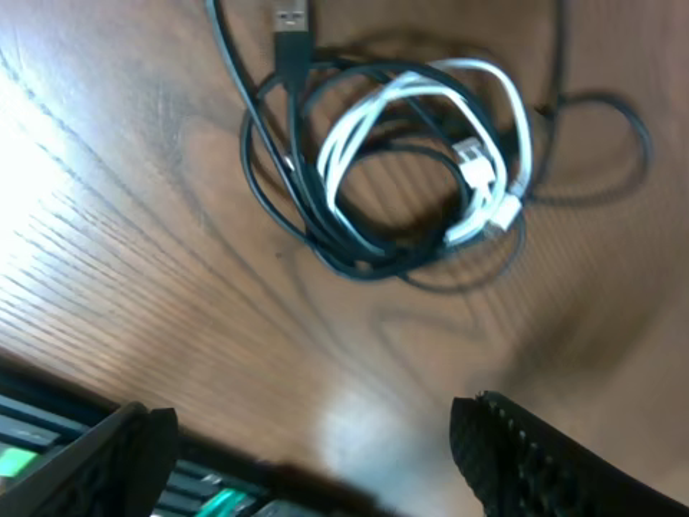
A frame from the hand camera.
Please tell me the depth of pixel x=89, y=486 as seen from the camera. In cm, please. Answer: 6.8
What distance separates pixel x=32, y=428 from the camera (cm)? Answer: 25.0
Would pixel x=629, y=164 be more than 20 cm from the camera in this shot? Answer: yes
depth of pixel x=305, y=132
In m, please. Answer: 0.225
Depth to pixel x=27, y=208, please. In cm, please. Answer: 19.9
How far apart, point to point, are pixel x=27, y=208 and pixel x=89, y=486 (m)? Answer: 0.177
